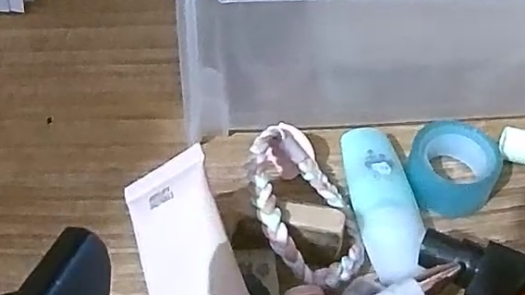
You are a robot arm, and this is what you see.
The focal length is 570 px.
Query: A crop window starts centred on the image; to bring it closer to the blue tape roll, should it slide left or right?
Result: right
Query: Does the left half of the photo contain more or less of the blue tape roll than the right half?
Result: less
